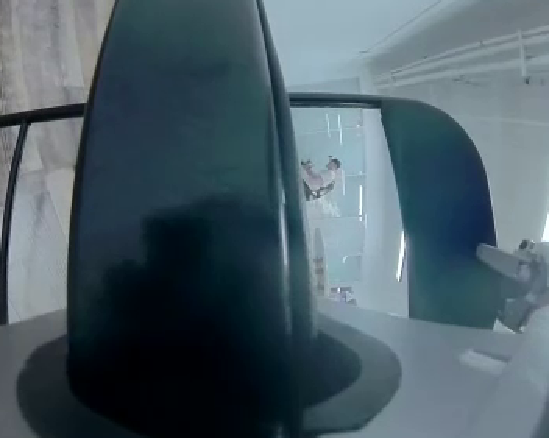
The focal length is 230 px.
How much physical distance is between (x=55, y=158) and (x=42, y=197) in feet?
0.34

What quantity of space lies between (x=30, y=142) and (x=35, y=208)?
0.15 m

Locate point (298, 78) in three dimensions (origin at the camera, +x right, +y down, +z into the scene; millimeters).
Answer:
(624, -2886, 4478)

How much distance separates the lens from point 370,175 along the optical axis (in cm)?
504.7

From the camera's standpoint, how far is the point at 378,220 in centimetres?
525.1

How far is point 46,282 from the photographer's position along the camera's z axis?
1.244ft

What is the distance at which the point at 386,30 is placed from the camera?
7.127 ft

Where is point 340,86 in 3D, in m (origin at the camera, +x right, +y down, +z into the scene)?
(1.495, -2.676, 4.513)

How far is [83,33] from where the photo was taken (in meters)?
0.41

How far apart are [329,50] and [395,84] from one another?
1633mm

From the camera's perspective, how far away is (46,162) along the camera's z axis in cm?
36.7

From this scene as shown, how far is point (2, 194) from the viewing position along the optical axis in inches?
10.48

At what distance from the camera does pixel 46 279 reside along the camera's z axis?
1.247 ft

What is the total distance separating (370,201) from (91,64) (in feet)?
17.76

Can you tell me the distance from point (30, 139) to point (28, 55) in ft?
0.69

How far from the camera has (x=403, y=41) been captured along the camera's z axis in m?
2.67

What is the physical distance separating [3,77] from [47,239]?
383 mm

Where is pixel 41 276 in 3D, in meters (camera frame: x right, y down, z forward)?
(-0.502, 0.157, 0.367)
